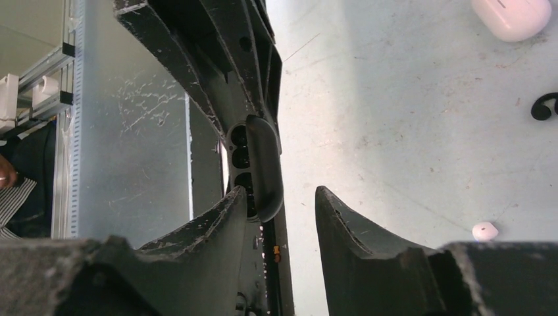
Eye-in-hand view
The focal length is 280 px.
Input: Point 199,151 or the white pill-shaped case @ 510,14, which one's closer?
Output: the white pill-shaped case @ 510,14
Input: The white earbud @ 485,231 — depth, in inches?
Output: 9.4 inches
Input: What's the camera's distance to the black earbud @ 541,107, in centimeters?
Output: 23.1 centimeters
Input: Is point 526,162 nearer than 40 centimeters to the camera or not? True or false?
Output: true
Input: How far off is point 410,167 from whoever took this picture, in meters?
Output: 0.282 meters
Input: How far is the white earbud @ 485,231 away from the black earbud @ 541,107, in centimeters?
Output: 11.2 centimeters
